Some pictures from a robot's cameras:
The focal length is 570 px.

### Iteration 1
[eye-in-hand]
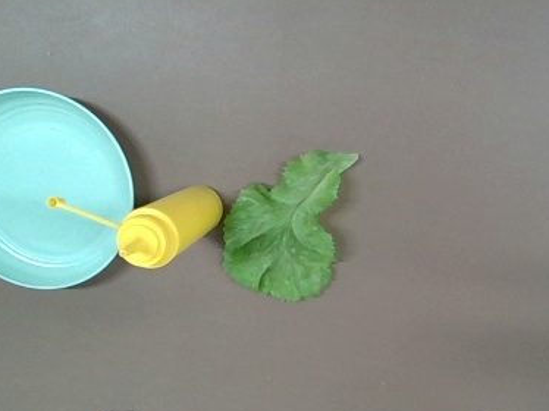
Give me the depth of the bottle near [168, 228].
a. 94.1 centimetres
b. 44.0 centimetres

b


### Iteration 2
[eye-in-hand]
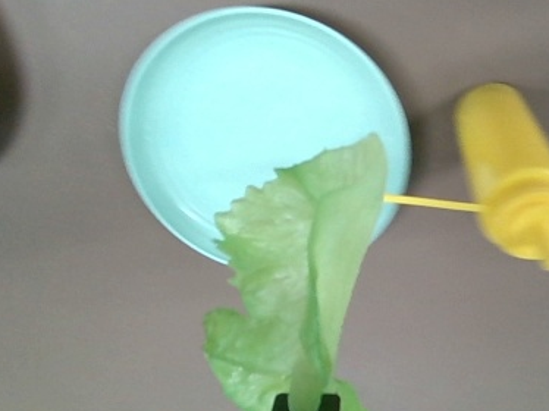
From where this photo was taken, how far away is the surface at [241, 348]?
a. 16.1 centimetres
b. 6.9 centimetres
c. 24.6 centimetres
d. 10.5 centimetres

a


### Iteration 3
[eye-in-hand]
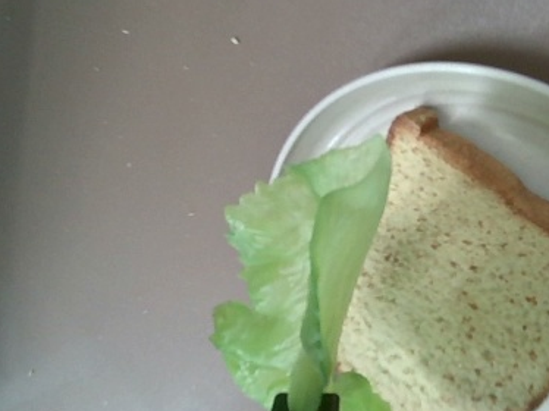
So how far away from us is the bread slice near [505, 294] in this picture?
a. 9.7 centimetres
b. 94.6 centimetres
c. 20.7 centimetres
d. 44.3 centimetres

c

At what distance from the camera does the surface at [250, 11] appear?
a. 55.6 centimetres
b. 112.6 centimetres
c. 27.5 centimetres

c

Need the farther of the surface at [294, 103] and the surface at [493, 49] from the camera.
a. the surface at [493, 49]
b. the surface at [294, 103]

b

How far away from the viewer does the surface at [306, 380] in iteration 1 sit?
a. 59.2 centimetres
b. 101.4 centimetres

a


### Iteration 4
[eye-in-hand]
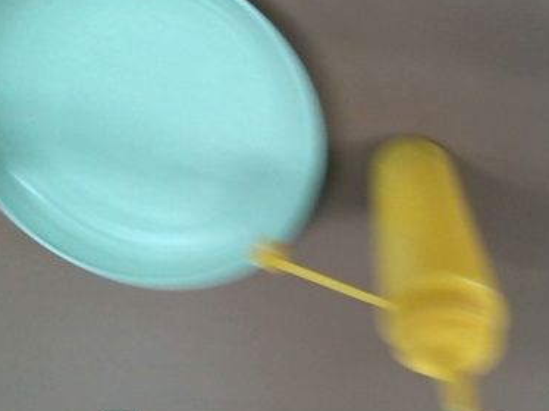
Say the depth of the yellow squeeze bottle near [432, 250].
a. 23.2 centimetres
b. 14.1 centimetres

a

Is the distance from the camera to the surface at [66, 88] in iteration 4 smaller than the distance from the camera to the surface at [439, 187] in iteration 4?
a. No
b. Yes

a

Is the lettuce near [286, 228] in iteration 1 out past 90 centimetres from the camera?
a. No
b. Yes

a

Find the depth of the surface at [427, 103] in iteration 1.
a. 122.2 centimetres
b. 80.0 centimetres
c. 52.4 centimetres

c

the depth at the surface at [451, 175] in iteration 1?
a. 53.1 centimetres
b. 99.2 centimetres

a

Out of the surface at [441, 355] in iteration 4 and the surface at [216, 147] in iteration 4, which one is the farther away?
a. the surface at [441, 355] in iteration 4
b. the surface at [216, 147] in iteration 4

b

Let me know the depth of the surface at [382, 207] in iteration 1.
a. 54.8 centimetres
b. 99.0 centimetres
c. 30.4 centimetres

a

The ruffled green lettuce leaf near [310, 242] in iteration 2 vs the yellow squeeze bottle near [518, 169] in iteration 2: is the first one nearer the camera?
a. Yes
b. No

a

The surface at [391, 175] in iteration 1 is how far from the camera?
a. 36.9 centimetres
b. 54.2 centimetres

b

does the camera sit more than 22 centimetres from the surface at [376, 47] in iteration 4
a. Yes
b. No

a

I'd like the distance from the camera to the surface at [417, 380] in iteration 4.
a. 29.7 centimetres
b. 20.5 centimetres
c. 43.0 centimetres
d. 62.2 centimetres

c

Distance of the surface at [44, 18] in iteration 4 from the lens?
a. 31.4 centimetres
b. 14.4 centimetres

a

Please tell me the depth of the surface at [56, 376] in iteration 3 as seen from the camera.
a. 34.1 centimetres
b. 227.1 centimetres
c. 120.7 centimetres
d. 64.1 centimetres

d

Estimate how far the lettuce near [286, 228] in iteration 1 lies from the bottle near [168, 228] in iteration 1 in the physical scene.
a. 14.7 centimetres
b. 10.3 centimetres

a

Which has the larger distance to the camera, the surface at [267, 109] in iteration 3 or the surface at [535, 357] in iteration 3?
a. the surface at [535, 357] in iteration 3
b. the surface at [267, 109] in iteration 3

b

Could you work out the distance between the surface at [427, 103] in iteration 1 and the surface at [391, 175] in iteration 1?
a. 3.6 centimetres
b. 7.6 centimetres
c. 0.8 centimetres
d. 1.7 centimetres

b

